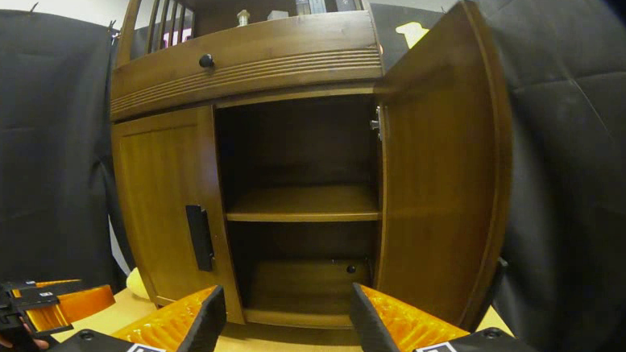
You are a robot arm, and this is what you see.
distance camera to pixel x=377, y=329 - 3.7 inches.
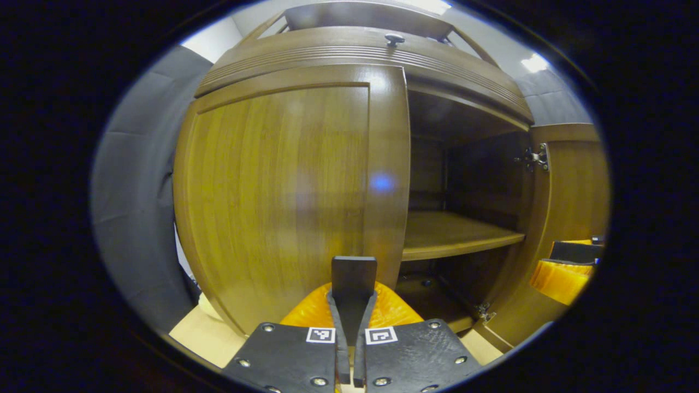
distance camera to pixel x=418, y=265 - 22.2 inches.
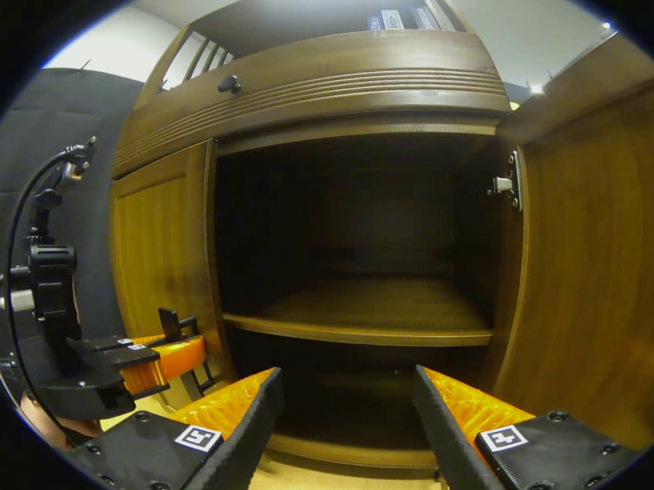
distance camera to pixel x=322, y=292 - 16.0 inches.
